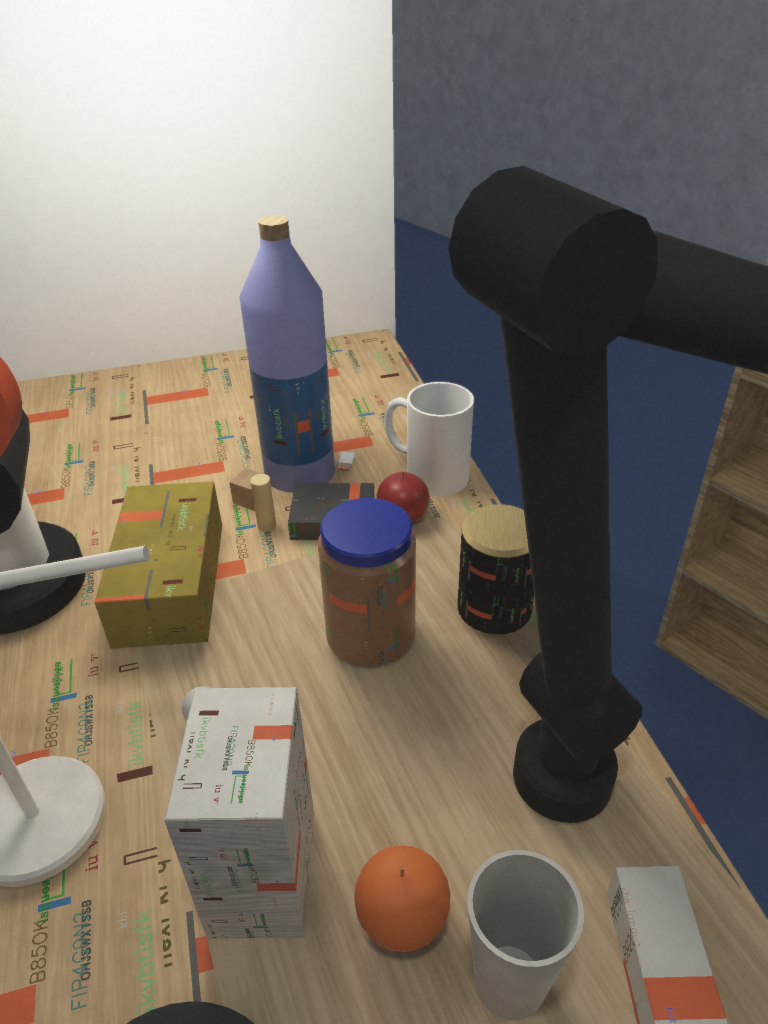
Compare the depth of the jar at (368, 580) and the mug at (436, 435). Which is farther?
The mug.
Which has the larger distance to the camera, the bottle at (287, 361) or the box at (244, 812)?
The bottle.
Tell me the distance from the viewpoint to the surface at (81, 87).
0.979 m.
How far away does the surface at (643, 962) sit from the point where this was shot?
0.502 m.
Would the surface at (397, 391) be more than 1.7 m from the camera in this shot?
No.
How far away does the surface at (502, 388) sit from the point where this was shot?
2.980 m.
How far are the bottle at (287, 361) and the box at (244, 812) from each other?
0.511 m.
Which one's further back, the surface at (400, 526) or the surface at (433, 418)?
The surface at (433, 418).
